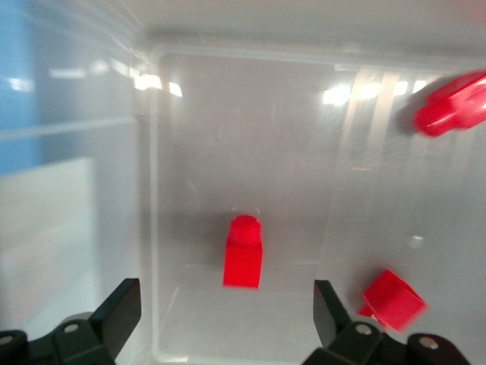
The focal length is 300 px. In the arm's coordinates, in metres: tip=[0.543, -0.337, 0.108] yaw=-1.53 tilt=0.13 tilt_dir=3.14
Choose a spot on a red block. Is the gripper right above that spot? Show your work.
Red block: at (244, 258)
Spot straight below the gripper: (233, 239)
Error right in the image: about 0.008 m
Error up in the image: about -0.015 m
Image right, in the arm's axes = (cos(yaw), sin(yaw)) = (cos(-1.53), sin(-1.53)) = (0.041, -0.999)
Image up, in the arm's axes = (-sin(yaw), cos(yaw)) = (0.999, 0.041)
Move = error right * image right + error up * image up = 0.008 * (0.041, -0.999) + (-0.015) * (0.999, 0.041) = (-0.015, -0.009) m
Target = tip + move = (0.543, -0.337) + (-0.015, -0.009) = (0.528, -0.346) m
Length of the move = sqrt((-0.015)^2 + (-0.009)^2) = 0.017 m
Lined up (within 0.02 m)? 0.017 < 0.02, so yes
